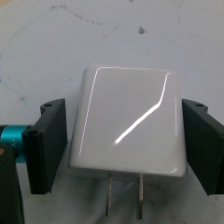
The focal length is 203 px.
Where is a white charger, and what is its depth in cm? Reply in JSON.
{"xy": [128, 126], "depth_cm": 7.8}
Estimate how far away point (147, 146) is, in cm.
7.5
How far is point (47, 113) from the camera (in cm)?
8.3
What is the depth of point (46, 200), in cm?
9.4
